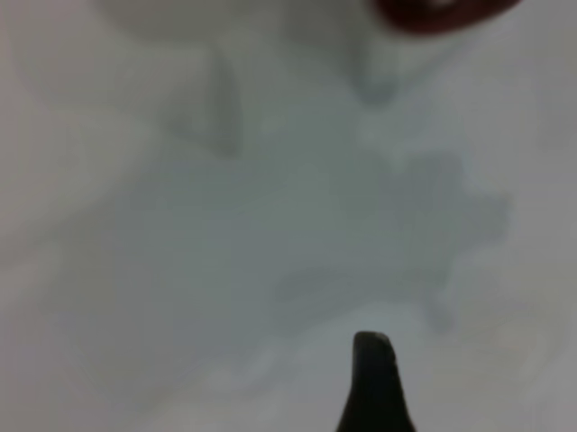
**Estimate the distance from the camera to the surface at (285, 301). Measure in cm.**
21.4

**Say the depth of the surface at (526, 86). Measure in cm.**
20.9

**Depth estimate for the surface at (301, 321), please. Measure in cm.**
22.1

**Along the viewing direction, how far away is the surface at (157, 129), in cm?**
17.3

**Are the camera and the surface at (178, 131) less than 9 cm apart? (Y/N)**
N

**Guess how far the surface at (170, 58) is from the lens. Measure in cm.**
16.6

**From the camera, how far is the surface at (224, 241), in cm?**
19.6

